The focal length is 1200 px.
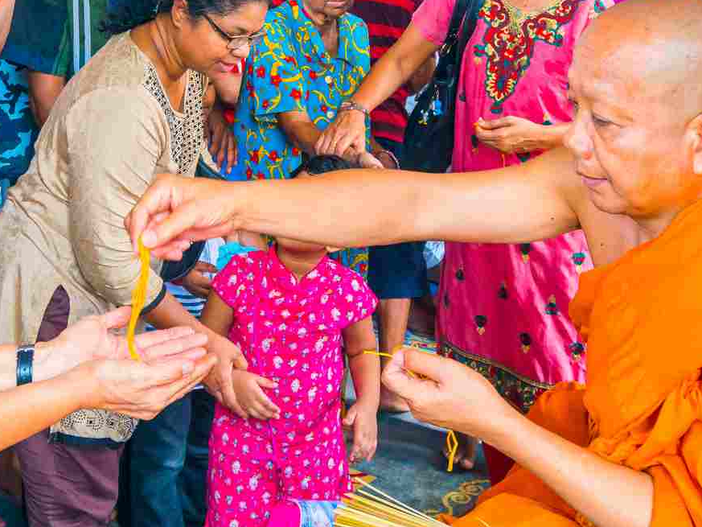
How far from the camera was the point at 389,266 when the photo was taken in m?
3.90

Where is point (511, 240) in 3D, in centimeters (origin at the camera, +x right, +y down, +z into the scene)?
(27, -4, 202)

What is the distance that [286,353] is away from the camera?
265cm

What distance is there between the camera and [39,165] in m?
2.46

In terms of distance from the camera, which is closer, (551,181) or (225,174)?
(551,181)

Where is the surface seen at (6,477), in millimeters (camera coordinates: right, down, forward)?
(-992, 615, 3442)

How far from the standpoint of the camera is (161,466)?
9.55 feet

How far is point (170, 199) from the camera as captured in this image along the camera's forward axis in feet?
5.54

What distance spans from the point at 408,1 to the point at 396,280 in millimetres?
1008

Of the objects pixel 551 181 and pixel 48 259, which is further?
pixel 48 259

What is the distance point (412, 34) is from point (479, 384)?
201 cm

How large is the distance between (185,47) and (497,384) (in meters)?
1.14

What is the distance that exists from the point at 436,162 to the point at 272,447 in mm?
1359

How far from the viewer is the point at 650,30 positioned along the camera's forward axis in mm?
1589

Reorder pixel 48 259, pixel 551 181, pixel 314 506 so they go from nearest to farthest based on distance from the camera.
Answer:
pixel 314 506, pixel 551 181, pixel 48 259

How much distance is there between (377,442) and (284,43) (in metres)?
1.22

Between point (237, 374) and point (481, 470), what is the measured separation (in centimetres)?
146

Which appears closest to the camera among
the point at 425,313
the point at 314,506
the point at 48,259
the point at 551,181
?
the point at 314,506

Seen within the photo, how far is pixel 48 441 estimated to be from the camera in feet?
8.06

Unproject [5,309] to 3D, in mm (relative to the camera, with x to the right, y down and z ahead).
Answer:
(-709, 94, 2430)

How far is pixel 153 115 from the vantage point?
2.40m

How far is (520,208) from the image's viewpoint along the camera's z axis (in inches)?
78.7

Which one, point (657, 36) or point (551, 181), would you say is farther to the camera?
point (551, 181)
